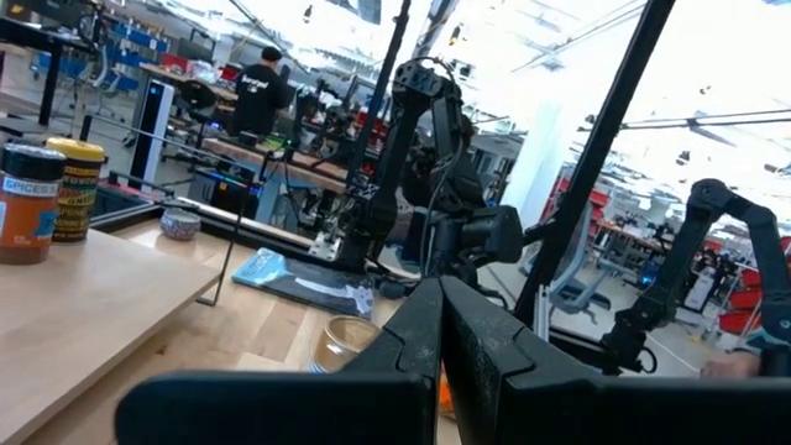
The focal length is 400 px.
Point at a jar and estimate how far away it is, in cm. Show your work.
Position in the image: (31, 165)
Edges: (32, 147), (32, 262)
Size in pixels = 262 - 147 = 115 px
Physical size ~ 11.0 cm
Depth = focal length * physical size / size in pixels = 400 * 11.0 / 115 = 38.3 cm
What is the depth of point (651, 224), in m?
4.233
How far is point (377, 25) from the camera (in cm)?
411.3
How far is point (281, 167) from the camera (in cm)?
216.0
